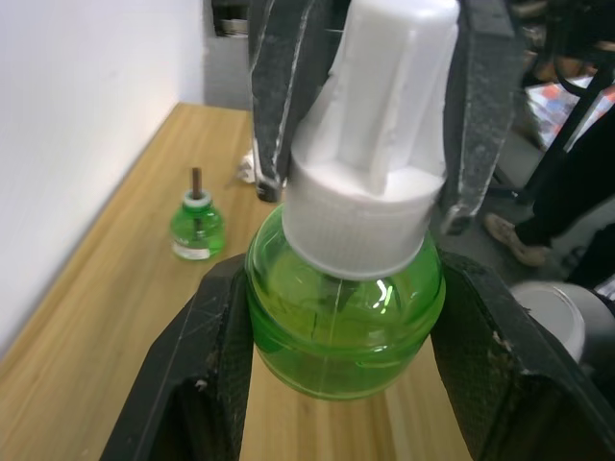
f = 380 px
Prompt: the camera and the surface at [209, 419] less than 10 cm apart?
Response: yes

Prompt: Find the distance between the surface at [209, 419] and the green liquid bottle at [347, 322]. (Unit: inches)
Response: approx. 1.1 in

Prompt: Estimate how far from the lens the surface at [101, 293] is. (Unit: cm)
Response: approx. 27.3 cm

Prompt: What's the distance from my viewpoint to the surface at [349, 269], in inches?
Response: approx. 2.5 in

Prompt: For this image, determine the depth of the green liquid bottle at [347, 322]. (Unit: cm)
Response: approx. 6.8 cm

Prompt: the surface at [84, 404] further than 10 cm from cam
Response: yes

